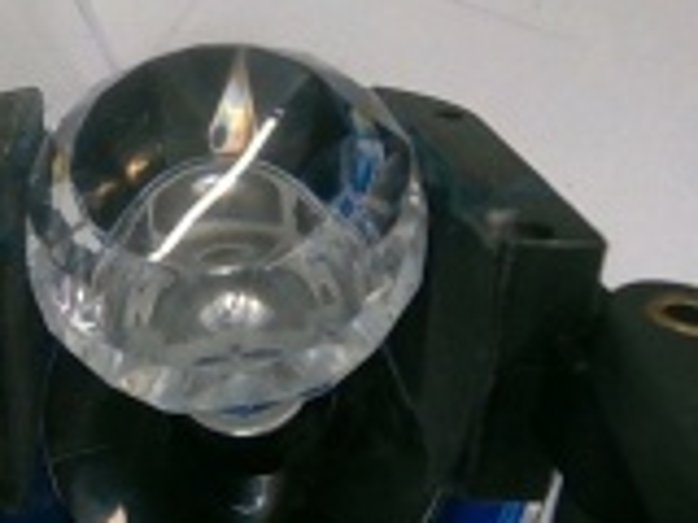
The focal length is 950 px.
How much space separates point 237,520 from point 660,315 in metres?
0.047

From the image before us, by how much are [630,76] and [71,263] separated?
144mm

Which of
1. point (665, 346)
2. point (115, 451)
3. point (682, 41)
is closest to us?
point (665, 346)

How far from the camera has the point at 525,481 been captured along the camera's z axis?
3.72 inches

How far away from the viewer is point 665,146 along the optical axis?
7.46 inches

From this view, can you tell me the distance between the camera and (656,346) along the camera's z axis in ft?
0.257

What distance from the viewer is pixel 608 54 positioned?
0.200m

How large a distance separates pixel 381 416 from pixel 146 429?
2.6cm

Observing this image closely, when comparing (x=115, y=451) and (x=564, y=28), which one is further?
(x=564, y=28)

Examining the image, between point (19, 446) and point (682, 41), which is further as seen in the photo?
point (682, 41)

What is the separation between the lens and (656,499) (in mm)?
70

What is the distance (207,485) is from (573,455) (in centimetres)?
3.8

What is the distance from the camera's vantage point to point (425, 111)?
0.345ft

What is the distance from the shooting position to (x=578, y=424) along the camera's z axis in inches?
3.37

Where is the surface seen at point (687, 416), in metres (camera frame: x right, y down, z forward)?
(0.022, 0.011, 0.071)

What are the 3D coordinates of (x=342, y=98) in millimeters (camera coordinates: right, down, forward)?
(-1, -15, 91)

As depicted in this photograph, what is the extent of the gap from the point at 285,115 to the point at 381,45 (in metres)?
0.109

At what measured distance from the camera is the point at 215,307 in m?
0.079

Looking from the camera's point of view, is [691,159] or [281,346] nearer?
[281,346]

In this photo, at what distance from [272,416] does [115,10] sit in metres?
0.123

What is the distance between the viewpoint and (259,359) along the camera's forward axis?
0.081m

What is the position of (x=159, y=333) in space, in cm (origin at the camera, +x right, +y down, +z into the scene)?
(-1.6, 0.6, 7.9)

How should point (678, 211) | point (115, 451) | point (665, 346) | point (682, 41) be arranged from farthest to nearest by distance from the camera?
point (682, 41) → point (678, 211) → point (115, 451) → point (665, 346)
